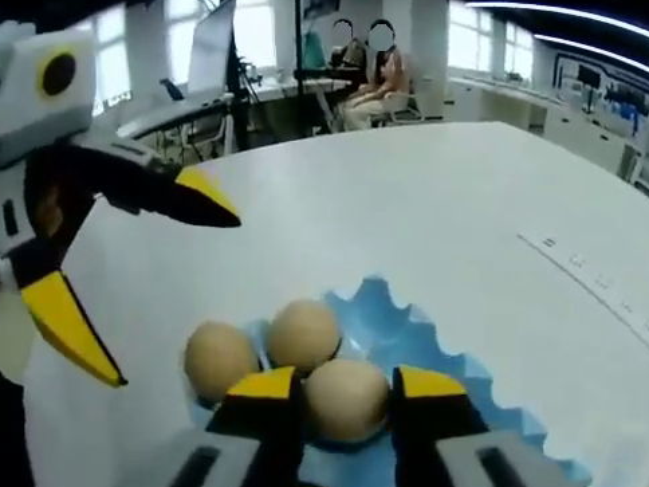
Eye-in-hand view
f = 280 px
Between the blue egg tray at x=386, y=311 and point x=408, y=24, the one more in the foreground is the blue egg tray at x=386, y=311.
From the viewpoint of this photo, point x=272, y=3 is 119 inches away.
The additional distance from the camera to point x=354, y=268, beyond point x=356, y=373, is 6 inches.
Looking through the camera, point x=370, y=388 is about 4 inches away.
Point x=195, y=373 is at a depth of 5 inches.
Measured from the camera, point x=331, y=423 is 4 inches away.
Going straight from the blue egg tray at x=386, y=311 to point x=356, y=373 covers 3 inches.
